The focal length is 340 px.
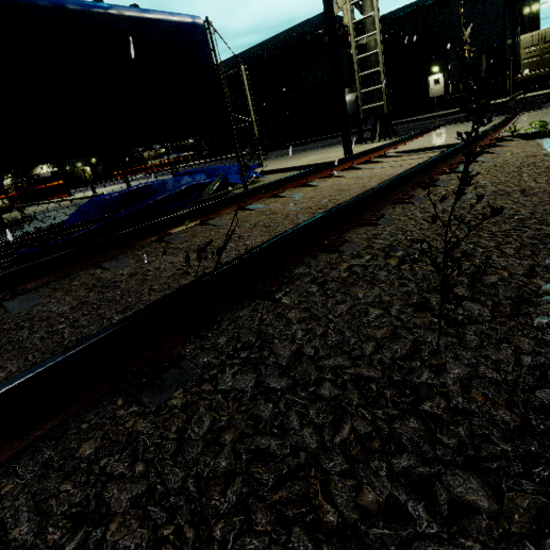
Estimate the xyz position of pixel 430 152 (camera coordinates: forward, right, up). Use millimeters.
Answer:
(6565, 3044, 2414)

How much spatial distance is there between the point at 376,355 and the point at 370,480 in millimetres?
463

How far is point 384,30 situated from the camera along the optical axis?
38.5 metres

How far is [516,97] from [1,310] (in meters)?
30.0

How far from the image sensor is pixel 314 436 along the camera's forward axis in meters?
1.02

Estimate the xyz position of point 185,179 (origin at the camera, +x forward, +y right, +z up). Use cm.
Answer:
(781, -210, 226)

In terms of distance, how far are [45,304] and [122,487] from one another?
79.1 inches

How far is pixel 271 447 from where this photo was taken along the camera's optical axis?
1.00 meters

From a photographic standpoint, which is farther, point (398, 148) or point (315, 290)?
point (398, 148)

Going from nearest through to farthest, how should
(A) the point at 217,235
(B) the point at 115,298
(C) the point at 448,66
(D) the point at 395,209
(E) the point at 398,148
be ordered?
(B) the point at 115,298 → (D) the point at 395,209 → (A) the point at 217,235 → (E) the point at 398,148 → (C) the point at 448,66

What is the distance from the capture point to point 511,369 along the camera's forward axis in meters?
1.18

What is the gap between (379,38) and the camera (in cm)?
920

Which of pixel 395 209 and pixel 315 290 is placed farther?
pixel 395 209

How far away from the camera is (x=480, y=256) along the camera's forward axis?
190 cm

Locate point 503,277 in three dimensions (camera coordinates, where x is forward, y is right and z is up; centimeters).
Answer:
(170, 112, -1)

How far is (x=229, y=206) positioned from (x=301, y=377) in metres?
3.41

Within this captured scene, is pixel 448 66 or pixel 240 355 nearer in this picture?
pixel 240 355

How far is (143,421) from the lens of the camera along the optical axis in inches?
43.9

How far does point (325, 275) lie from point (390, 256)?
1.42 feet

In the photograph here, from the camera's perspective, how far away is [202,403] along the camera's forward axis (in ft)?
3.80

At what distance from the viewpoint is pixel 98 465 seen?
39.2 inches

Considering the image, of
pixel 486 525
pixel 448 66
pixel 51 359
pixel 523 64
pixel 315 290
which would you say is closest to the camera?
pixel 486 525

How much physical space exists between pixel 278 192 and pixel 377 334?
3.71 metres
